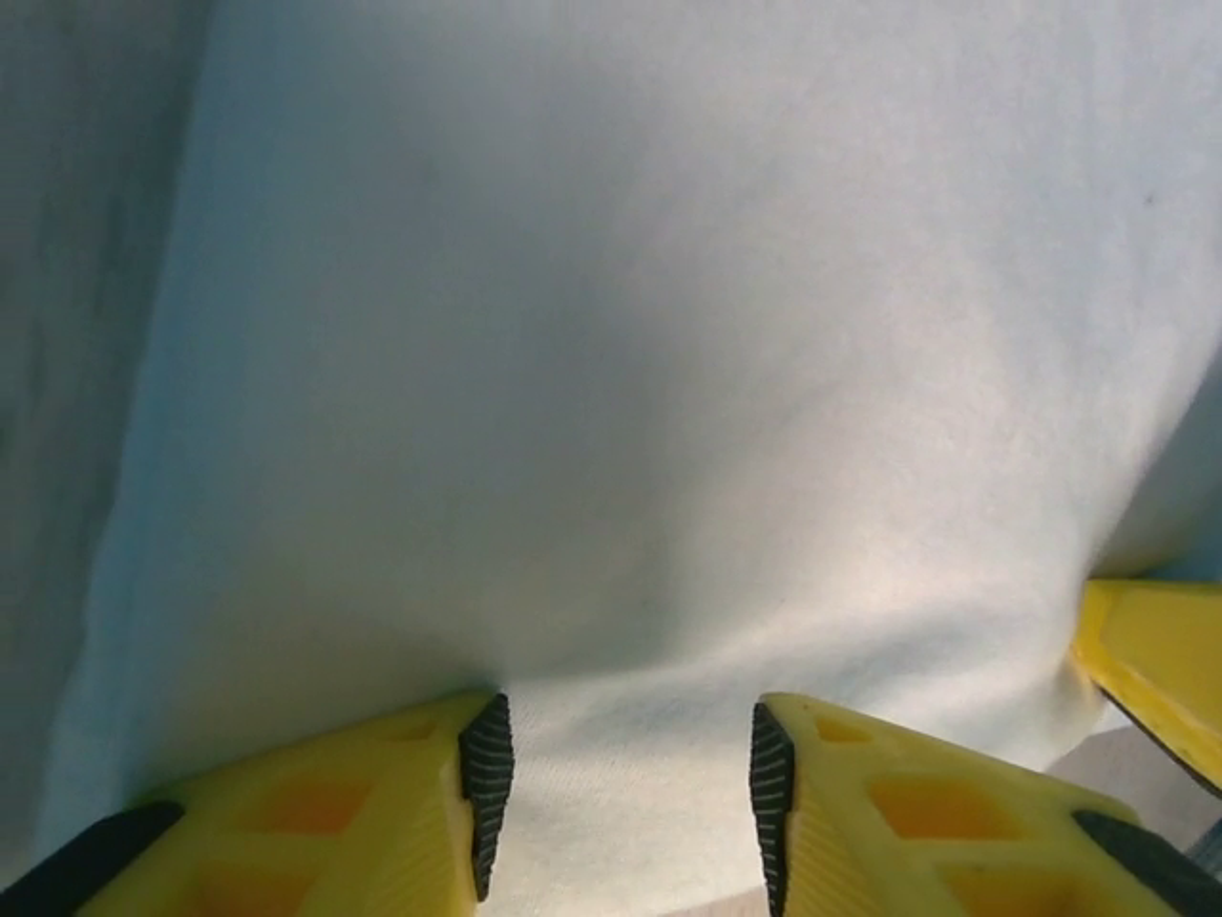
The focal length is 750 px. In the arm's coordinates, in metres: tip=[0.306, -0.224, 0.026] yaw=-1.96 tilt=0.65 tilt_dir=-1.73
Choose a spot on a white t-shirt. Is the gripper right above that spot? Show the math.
White t-shirt: at (638, 363)
Spot straight below the gripper: (559, 674)
Offset right in the image ≈ 0.014 m
Offset up in the image ≈ 0.043 m
Image right, in the arm's axes = (cos(yaw), sin(yaw)) = (cos(-1.96), sin(-1.96)) = (-0.379, -0.925)
Image up, in the arm's axes = (-sin(yaw), cos(yaw)) = (0.925, -0.379)
Move = offset right × image right + offset up × image up = 0.014 × (-0.379, -0.925) + 0.043 × (0.925, -0.379) = (0.034, -0.029) m
Target = tip + move = (0.306, -0.224) + (0.034, -0.029) = (0.340, -0.253) m
Length of the move = √(0.034² + (-0.029)²) = 0.045 m
Lined up (within 0.02 m)? 0.045 ≥ 0.02, so no
